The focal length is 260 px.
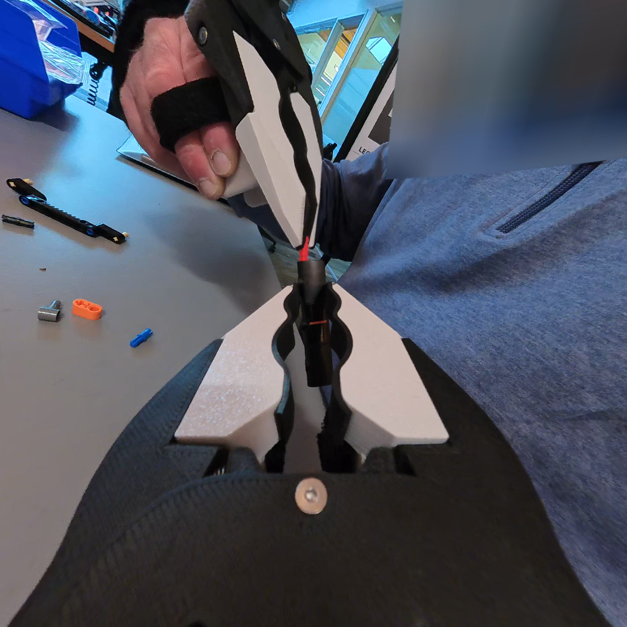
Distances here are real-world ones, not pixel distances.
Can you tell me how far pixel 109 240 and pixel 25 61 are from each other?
0.242m

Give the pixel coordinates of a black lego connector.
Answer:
[313,325]

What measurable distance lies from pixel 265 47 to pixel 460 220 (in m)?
0.177

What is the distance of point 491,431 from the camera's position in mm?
64

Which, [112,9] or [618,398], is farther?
[112,9]

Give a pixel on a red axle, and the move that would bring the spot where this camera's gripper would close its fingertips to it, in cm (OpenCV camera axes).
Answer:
(304,251), offset (-0.5, -2.0, -0.4)

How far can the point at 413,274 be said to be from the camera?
229 millimetres

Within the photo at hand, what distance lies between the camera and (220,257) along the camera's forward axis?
1.056 feet

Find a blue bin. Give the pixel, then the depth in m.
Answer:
(30, 64), 0.283 m

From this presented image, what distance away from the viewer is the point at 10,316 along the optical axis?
0.148 metres

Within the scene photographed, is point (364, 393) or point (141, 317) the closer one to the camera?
point (364, 393)

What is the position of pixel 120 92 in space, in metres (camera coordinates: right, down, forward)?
(-0.126, -0.143, 0.171)

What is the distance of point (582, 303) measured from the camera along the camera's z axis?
5.63 inches

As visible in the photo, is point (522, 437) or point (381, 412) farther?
point (522, 437)

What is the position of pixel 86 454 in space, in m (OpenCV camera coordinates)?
(-0.105, 0.065, 0.122)

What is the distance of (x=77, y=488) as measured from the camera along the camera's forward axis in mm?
113

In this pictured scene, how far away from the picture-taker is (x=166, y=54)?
13.8 centimetres

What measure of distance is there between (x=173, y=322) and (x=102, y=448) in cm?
9.9

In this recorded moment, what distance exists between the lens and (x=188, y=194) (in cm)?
41.1

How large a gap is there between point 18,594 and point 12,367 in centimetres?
9.5
